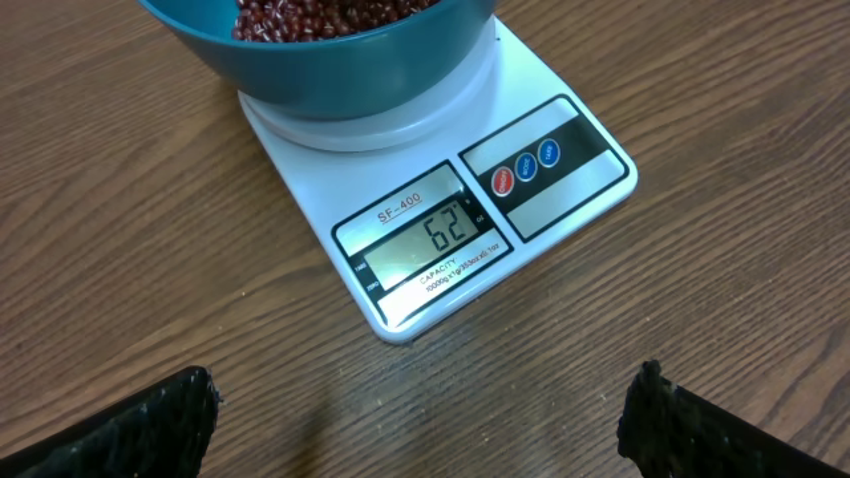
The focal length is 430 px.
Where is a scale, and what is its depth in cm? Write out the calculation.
Position in the image: (446, 185)
Opposite edges: (311, 225), (558, 77)
Apparent size = sqrt((558 - 311)^2 + (225 - 77)^2) = 288 px
Real size ≈ 15.0 cm
Depth = focal length * real size / apparent size = 430 * 15.0 / 288 = 22.4 cm
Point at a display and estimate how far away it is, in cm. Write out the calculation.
Position in the image: (444, 230)
Opposite edges: (373, 272), (467, 215)
Apparent size = sqrt((467 - 373)^2 + (272 - 215)^2) = 110 px
Real size ≈ 5.2 cm
Depth = focal length * real size / apparent size = 430 * 5.2 / 110 = 20.3 cm
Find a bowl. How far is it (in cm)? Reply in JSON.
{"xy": [340, 79], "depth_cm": 16.0}
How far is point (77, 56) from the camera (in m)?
0.290
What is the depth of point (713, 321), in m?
0.197
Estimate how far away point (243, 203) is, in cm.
23.6
